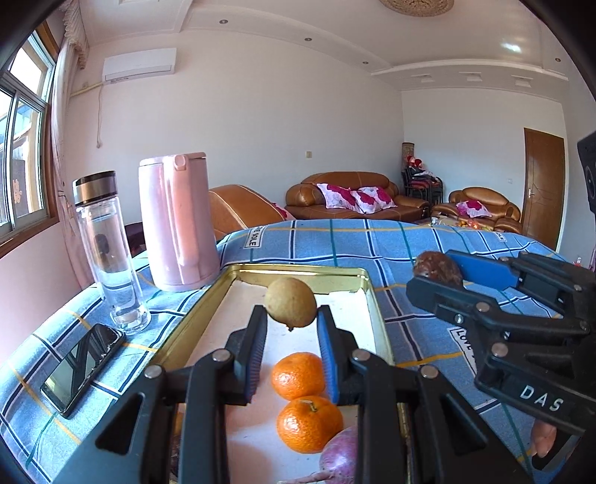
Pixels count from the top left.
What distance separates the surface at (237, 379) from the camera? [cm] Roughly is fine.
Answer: 7 centimetres
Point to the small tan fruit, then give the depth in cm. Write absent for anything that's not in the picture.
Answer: (291, 302), 11 centimetres
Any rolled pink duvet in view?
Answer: No
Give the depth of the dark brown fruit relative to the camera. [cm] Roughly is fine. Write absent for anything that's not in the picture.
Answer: 11 centimetres
